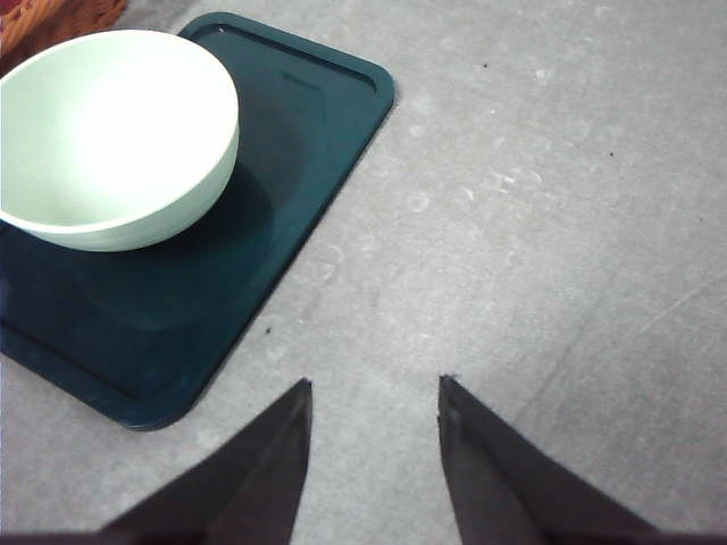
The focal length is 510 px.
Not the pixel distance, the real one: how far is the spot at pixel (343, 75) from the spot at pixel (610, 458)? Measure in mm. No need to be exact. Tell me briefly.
~280 mm

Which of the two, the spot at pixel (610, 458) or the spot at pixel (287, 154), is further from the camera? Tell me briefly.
The spot at pixel (287, 154), by depth.

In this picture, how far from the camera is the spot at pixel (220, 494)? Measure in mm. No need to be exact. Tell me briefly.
Around 76 mm.

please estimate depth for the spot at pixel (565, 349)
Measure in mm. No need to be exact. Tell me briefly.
267 mm or so.

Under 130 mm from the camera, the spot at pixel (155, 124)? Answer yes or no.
No

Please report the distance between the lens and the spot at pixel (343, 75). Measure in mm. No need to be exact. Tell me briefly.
Roughly 352 mm from the viewpoint.

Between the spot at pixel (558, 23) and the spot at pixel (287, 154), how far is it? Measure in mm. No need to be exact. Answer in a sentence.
I get 228 mm.

